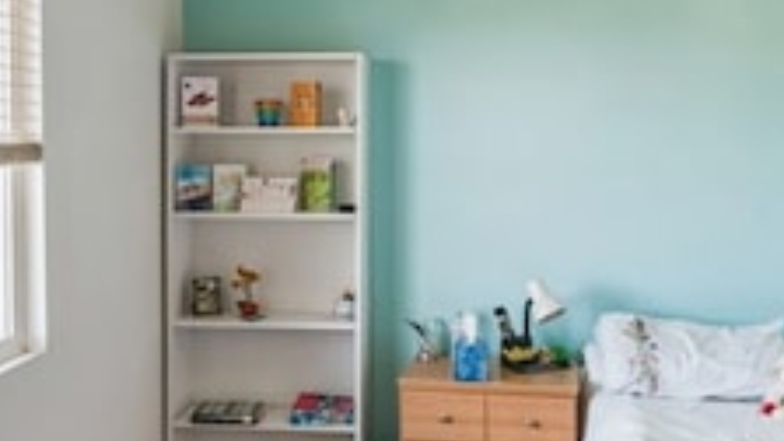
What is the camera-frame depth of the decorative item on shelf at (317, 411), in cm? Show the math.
Opposite edges: (289, 409), (355, 409)
Actual span parallel to the image plane: about 25.9 cm
Span in the image = 355 - 289 = 66 px
Focal length: about 810 px
Depth = focal length * actual span / span in the image = 810 * 25.9 / 66 = 317.9 cm
